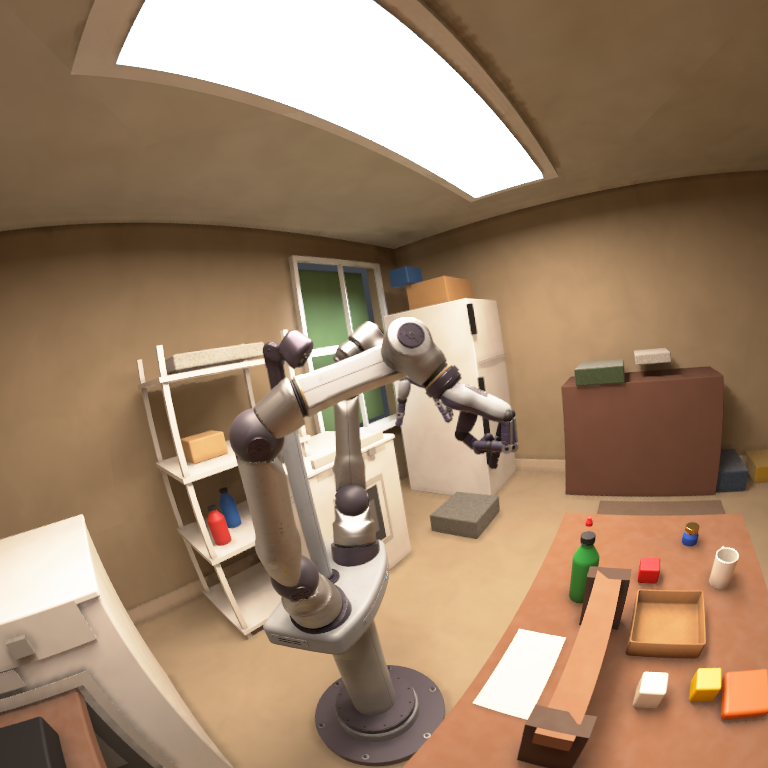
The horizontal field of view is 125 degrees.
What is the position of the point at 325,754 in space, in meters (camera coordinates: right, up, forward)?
(-0.226, -1.431, 0.802)

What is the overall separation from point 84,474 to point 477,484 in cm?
299.8

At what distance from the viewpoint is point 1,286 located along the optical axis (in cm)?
109.2

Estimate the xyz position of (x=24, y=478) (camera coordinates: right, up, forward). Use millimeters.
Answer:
(-2024, -532, 1185)

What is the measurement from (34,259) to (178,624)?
95.14 inches

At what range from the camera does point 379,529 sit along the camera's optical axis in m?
2.076

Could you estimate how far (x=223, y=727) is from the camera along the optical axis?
89.2 cm

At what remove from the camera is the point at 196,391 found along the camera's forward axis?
2.141 m

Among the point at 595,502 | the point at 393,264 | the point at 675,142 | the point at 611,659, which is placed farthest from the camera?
the point at 393,264

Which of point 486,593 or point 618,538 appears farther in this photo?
point 486,593

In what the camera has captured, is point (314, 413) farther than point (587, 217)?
No

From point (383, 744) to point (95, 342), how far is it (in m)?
2.482

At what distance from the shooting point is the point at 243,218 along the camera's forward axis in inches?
89.76

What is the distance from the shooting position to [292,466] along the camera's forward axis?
0.870 metres

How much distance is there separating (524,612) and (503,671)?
0.203 m

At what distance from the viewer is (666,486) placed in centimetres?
206.1

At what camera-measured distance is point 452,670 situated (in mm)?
1208

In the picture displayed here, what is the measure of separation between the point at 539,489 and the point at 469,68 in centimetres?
310.1

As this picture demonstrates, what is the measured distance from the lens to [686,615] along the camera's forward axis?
0.474 m

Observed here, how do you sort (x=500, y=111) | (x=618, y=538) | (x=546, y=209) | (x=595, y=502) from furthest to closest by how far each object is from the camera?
(x=546, y=209) > (x=595, y=502) > (x=500, y=111) > (x=618, y=538)

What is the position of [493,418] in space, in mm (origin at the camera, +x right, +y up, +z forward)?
(167, -53, 517)

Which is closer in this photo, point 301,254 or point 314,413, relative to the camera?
point 314,413

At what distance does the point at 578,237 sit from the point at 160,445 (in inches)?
145.48
